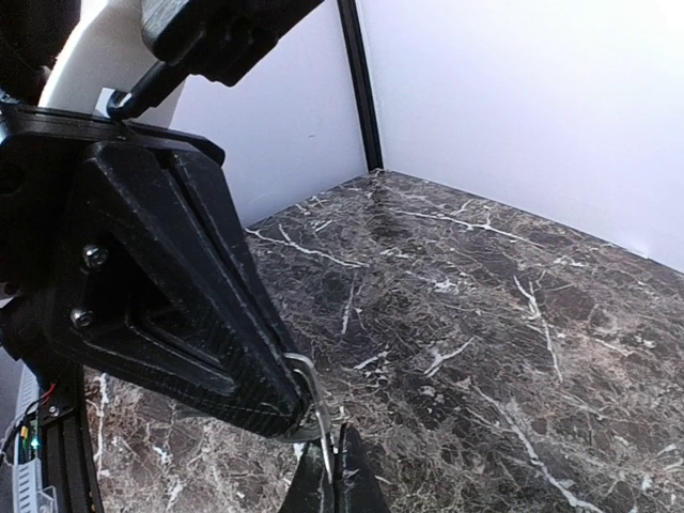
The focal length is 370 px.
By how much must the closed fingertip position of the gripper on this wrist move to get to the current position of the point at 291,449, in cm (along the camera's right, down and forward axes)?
(-3.6, 11.8, 20.0)

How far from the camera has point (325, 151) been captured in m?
0.806

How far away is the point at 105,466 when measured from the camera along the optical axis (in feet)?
0.943

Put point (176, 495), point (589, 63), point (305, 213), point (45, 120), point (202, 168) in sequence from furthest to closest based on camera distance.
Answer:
point (305, 213) > point (589, 63) > point (176, 495) > point (202, 168) > point (45, 120)

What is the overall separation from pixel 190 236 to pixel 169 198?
12 millimetres

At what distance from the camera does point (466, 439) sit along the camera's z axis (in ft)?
0.880

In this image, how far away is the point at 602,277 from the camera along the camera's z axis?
38.7cm

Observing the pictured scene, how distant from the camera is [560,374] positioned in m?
0.294

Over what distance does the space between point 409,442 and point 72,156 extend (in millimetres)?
305

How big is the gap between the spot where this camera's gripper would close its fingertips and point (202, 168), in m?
0.088

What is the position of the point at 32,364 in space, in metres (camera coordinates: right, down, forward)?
(-0.386, 0.139, 0.350)

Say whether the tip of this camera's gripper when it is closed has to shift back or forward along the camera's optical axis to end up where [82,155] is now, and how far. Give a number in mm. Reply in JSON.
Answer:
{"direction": "back", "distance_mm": 23}

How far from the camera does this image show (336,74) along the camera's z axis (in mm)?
754

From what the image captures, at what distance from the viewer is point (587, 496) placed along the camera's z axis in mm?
192

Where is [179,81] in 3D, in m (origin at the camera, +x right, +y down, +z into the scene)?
(-0.044, -0.050, 0.091)

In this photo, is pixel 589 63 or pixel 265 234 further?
pixel 265 234

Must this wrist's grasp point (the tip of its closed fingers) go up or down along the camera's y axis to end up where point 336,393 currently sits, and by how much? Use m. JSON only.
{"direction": "down", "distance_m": 0.080}

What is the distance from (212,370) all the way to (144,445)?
12.58 inches

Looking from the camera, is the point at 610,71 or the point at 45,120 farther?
the point at 610,71

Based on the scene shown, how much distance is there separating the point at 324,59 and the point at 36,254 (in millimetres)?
781

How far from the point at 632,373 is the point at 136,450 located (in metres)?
0.507

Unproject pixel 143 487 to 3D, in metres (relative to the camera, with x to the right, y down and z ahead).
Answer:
(-0.177, 0.217, 0.267)

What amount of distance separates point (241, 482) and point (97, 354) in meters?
0.250

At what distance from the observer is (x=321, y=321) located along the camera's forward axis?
43.3 centimetres

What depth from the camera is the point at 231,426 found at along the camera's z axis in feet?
1.058

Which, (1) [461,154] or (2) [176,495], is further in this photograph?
(1) [461,154]

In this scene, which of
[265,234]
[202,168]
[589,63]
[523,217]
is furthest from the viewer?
[265,234]
